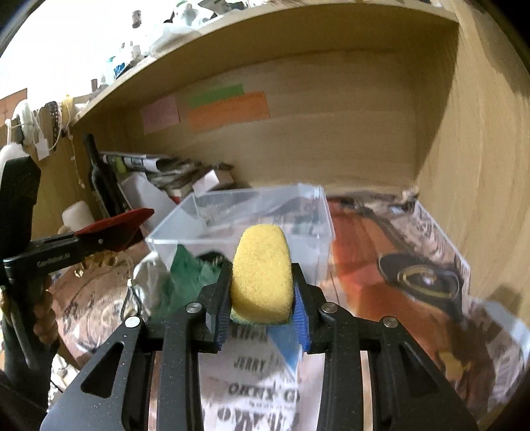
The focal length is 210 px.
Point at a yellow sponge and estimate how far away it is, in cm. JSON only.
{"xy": [262, 293], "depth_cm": 9.4}
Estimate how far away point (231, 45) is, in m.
0.215
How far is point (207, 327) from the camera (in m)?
0.068
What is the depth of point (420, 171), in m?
0.308
